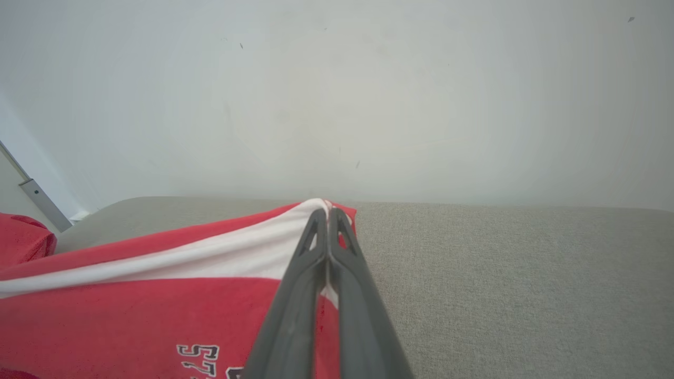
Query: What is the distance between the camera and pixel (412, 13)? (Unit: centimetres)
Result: That's 37.2 centimetres.
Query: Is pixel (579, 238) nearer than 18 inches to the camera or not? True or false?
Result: true
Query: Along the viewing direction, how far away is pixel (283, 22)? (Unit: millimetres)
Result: Somewhere near 425 millimetres.
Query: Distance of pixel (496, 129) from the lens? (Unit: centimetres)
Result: Roughly 41.8 centimetres from the viewpoint.
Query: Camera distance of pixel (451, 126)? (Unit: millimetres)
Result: About 436 millimetres from the camera.
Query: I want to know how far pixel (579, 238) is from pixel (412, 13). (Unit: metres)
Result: I'd say 0.370 metres.
